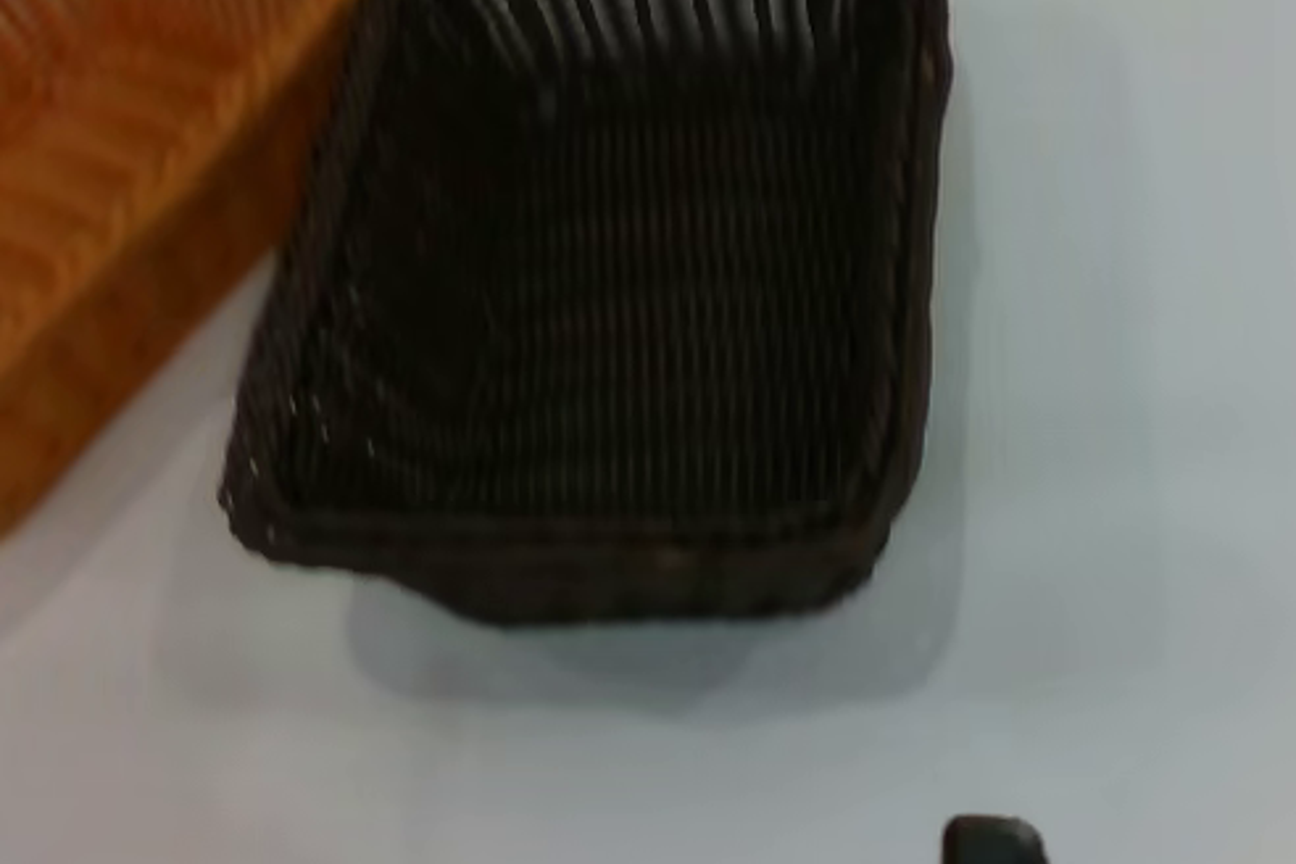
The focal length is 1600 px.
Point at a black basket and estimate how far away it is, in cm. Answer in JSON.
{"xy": [609, 243], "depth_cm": 61.2}
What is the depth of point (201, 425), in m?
0.59
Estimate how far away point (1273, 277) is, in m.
0.57
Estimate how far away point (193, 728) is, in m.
0.53
